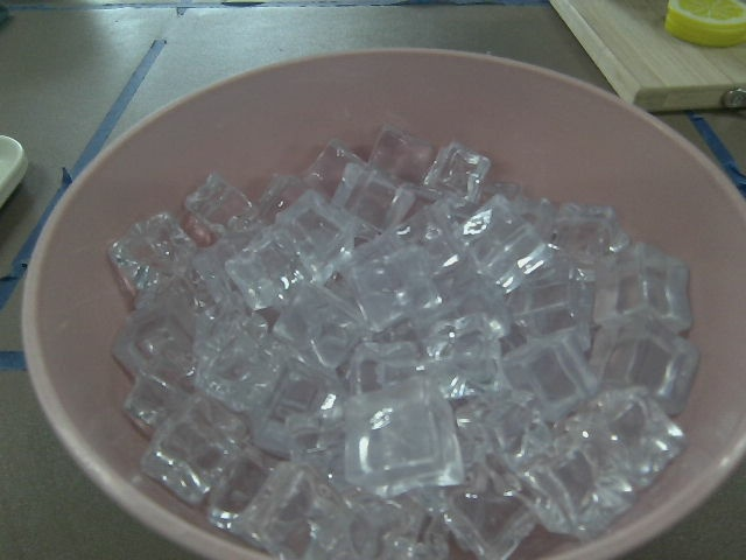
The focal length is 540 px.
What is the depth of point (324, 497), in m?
0.132
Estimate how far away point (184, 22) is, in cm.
48.3
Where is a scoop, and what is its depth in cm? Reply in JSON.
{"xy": [14, 162], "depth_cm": 32.1}
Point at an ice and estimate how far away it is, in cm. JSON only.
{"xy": [402, 446], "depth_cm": 14.1}
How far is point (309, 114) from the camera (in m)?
0.229
